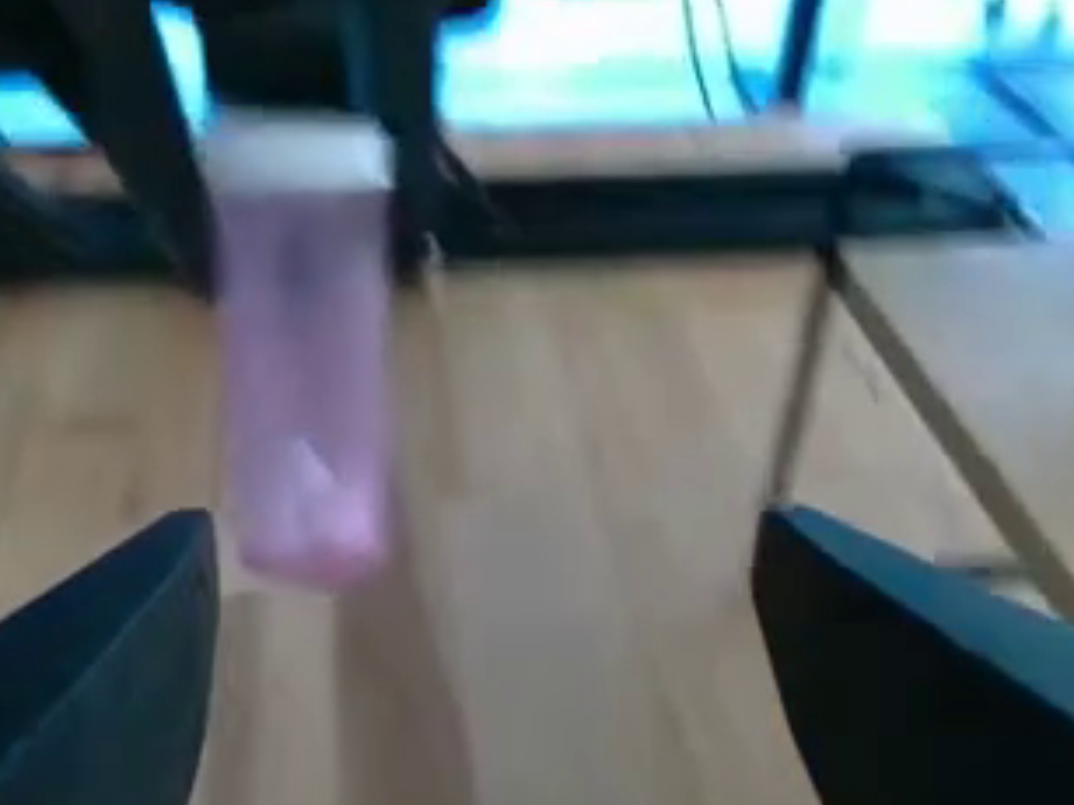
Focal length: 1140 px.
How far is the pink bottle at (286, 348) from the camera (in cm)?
16.3
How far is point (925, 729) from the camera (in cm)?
7.8
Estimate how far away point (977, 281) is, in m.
0.328
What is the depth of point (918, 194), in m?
0.651
